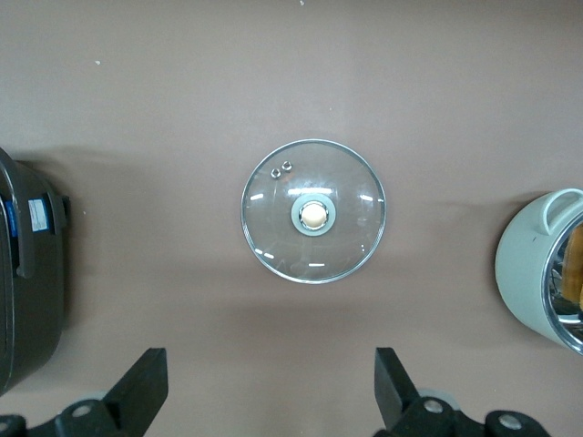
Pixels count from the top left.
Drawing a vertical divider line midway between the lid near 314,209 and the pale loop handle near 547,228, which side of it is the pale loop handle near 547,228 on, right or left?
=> right
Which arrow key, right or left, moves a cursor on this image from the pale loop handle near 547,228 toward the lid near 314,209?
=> left
